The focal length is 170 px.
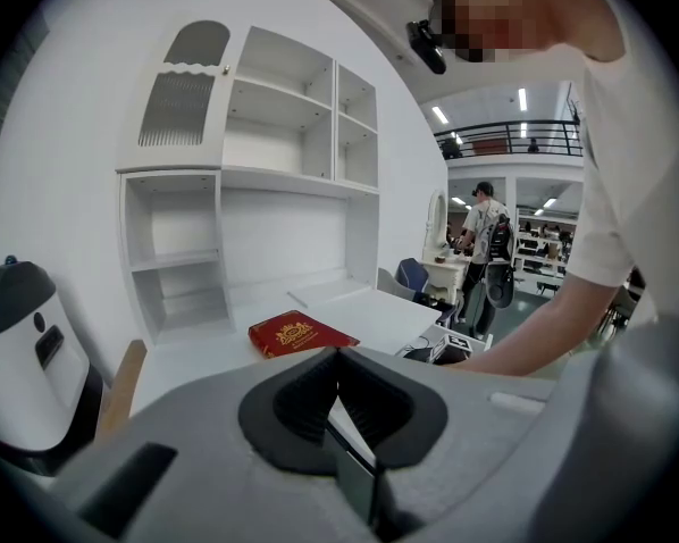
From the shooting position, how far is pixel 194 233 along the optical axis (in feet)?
1.76

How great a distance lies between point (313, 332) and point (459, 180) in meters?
4.75

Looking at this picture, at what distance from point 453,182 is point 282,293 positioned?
4830 millimetres

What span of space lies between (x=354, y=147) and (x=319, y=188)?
1.307 feet

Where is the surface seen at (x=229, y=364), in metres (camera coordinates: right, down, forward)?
(-0.289, 0.250, 0.381)

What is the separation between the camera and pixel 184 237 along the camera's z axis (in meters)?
0.52

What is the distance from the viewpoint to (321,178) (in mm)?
594

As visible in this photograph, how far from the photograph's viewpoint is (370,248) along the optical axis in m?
0.92

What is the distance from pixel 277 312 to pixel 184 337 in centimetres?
35.1

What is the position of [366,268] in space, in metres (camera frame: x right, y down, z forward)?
(0.153, -0.016, 0.977)

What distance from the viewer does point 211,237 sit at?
0.58 metres

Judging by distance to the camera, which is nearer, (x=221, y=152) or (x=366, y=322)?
(x=221, y=152)

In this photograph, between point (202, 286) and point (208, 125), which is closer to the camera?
point (208, 125)

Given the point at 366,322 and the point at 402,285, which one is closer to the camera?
the point at 366,322

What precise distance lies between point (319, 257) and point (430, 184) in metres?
1.67

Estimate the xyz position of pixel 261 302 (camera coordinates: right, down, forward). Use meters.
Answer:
(-0.354, 0.145, 0.737)

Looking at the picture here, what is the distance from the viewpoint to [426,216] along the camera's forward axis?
5.755 feet

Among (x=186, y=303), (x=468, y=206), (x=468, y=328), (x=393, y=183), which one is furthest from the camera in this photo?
(x=468, y=206)

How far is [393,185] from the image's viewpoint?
4.108 feet

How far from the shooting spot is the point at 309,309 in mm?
703

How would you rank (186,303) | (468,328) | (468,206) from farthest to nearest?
1. (468,206)
2. (468,328)
3. (186,303)

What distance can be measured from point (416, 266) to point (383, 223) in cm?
66.2

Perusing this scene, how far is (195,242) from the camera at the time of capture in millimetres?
548
